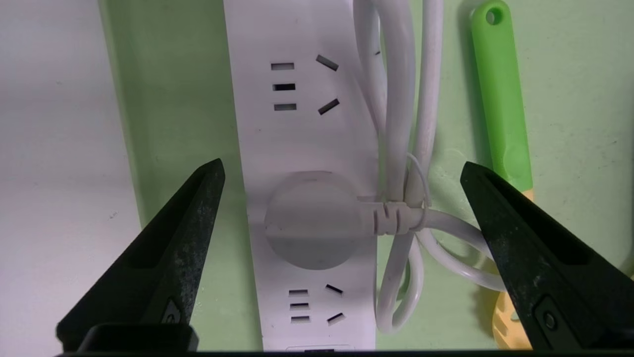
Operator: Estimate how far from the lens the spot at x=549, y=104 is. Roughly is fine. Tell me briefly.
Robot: Roughly 0.14 m from the viewpoint.
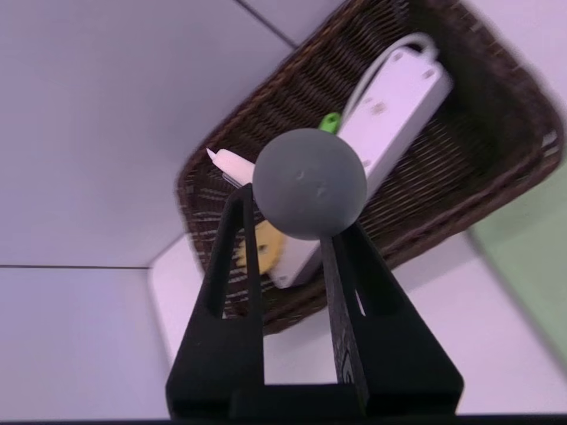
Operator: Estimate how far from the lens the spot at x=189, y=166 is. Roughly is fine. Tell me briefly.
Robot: Roughly 0.39 m from the viewpoint.
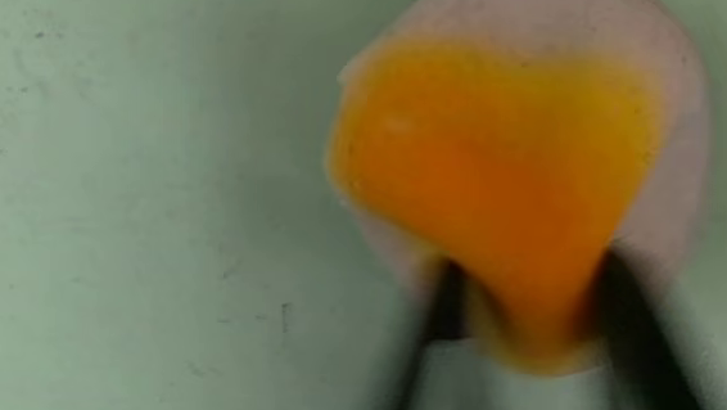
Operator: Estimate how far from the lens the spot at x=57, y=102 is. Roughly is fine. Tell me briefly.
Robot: Roughly 0.17 m from the viewpoint.
